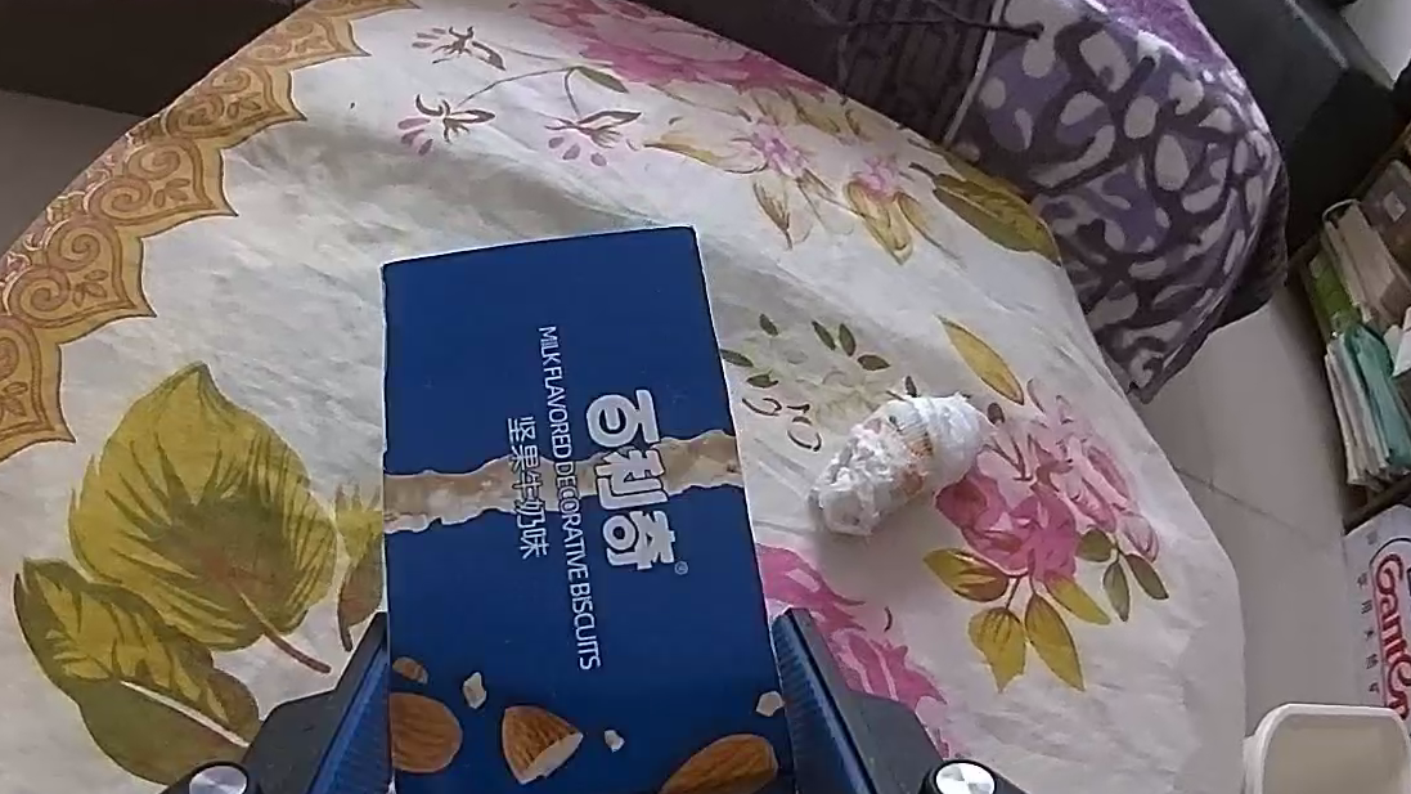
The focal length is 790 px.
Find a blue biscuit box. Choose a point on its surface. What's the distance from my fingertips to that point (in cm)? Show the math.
Where the fingertips would meet: at (591, 644), depth ≈ 13.1 cm
Blue biscuit box: at (583, 713), depth ≈ 10.2 cm
Forward = object depth − fingertip depth = 10.2 − 13.1 = -2.9 cm
Right of the fingertips ≈ -0.1 cm
Down from the fingertips ≈ 0.2 cm
Total distance = √(forward² + right² + down²) = √((-2.9)² + (-0.1)² + 0.2²) = 2.9 cm
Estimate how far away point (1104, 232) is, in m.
0.44
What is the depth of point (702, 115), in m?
0.38
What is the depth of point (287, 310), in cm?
28.9
